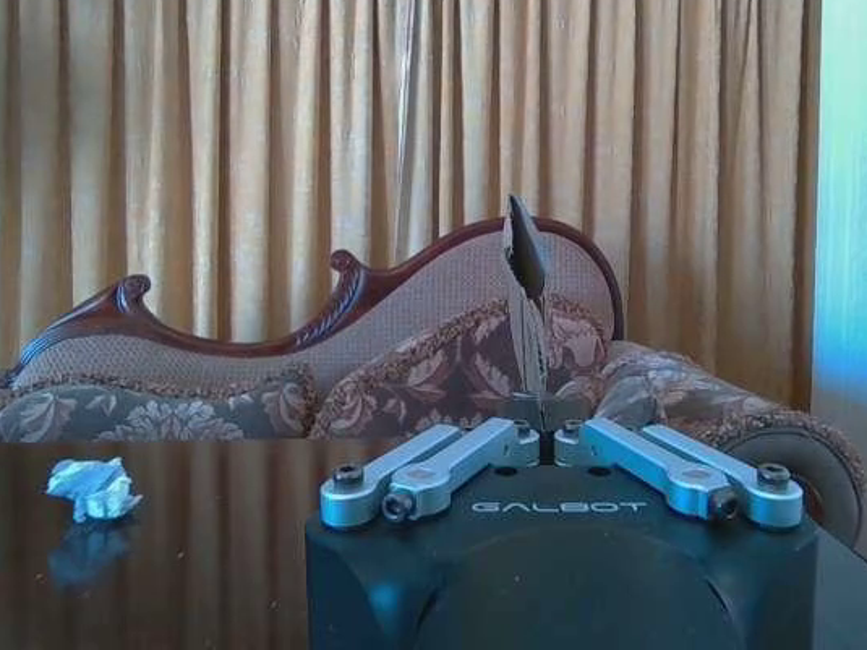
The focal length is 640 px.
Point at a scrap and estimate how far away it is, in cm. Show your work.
Location: (93, 488)
Endpoints: (91, 461), (94, 521)
Apparent size = √((94 − 91)² + (521 − 461)²) = 60 px
Physical size ≈ 4.2 cm
Depth = focal length × physical size ÷ apparent size = 640 × 4.2 ÷ 60 = 44.8 cm
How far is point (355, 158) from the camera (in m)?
2.279
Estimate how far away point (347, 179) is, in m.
2.283
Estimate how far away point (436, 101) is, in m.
2.360
